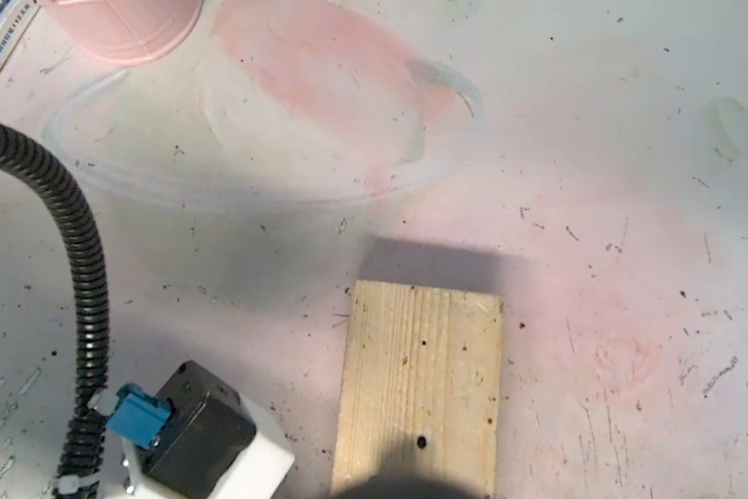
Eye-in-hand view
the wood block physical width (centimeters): 8
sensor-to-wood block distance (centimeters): 30
